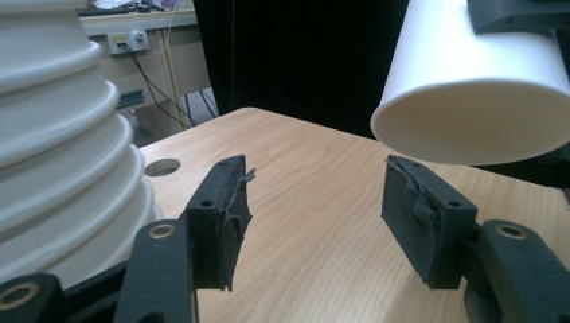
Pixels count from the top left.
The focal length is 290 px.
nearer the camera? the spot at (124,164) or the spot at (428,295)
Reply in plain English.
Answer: Looks like the spot at (124,164).
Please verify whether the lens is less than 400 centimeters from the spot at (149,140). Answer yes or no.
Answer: yes
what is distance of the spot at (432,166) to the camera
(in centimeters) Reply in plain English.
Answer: Estimated at 38.6 centimeters.
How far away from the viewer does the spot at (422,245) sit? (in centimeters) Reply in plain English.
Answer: About 7.9 centimeters from the camera.
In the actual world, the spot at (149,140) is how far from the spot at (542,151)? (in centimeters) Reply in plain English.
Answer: Around 192.5 centimeters, point to point.
